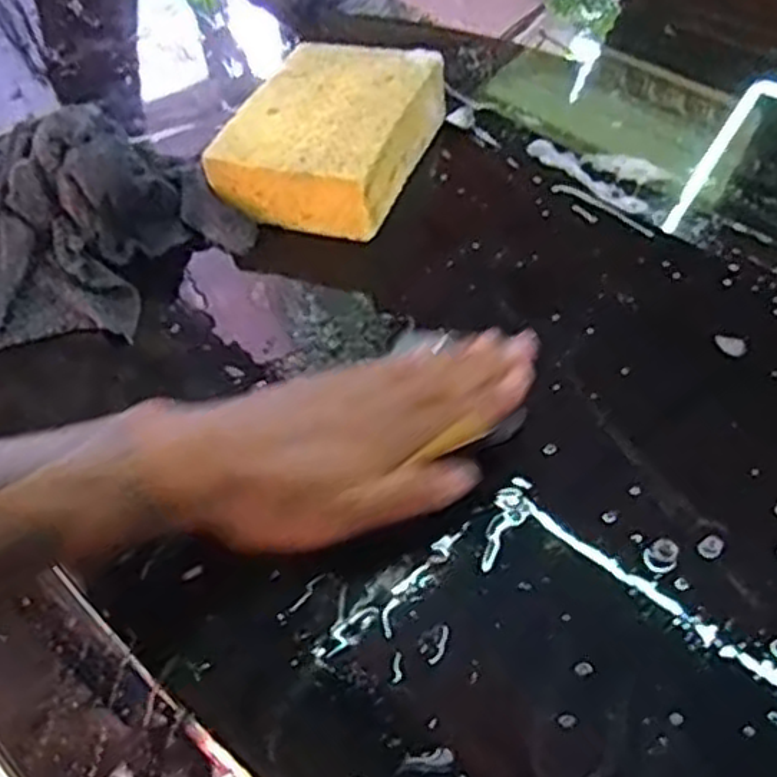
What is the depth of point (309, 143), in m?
0.544
